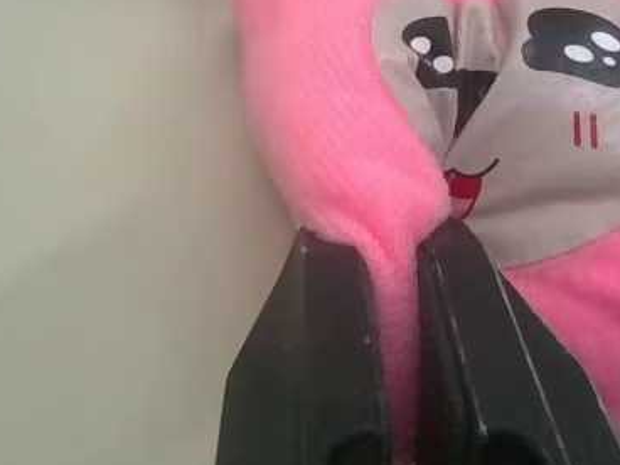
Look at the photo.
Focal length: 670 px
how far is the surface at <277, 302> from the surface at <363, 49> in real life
40 mm

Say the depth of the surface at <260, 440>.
61 mm

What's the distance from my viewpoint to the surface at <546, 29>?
98 mm

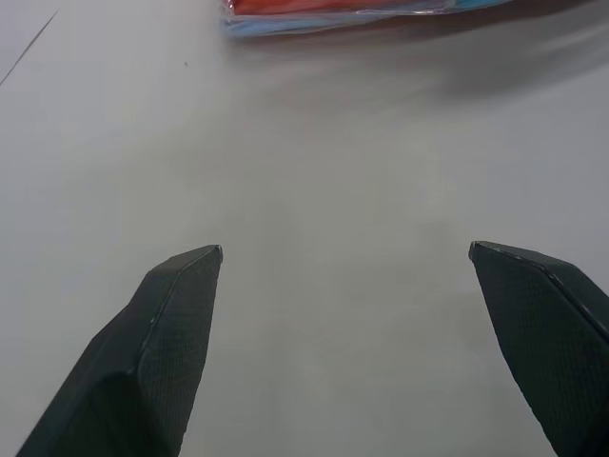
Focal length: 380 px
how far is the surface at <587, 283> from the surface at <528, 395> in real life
25 mm

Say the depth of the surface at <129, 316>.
63 mm

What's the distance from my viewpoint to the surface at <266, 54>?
189 mm

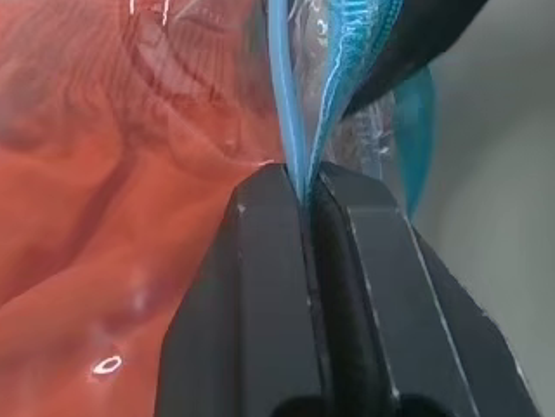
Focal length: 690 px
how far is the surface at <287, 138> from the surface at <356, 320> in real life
34 mm

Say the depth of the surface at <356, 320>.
67 mm

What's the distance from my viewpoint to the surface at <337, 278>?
72 mm

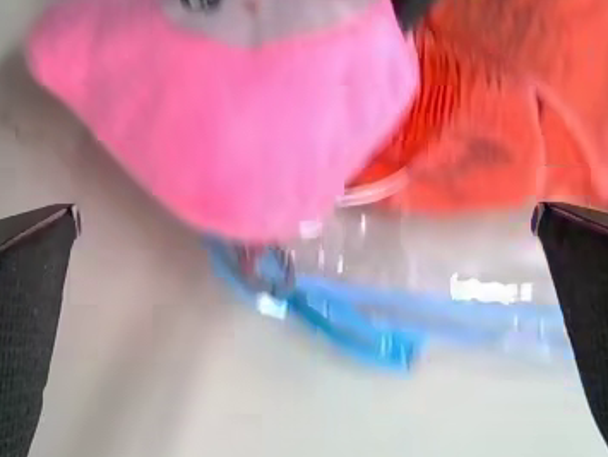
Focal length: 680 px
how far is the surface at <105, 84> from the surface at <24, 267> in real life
81 mm

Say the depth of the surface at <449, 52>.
223 mm

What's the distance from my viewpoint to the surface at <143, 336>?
186 mm

